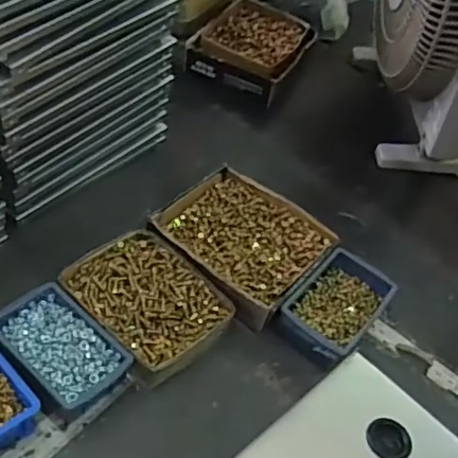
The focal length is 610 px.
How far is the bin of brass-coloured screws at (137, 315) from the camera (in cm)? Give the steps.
Edges: (95, 249), (194, 360)
True size ≈ 18.5 cm
Size in the image = √((194 − 95)² + (360 − 249)²) = 149 px
Depth = focal length × true size ÷ size in the image = 610 × 18.5 ÷ 149 = 75.7 cm
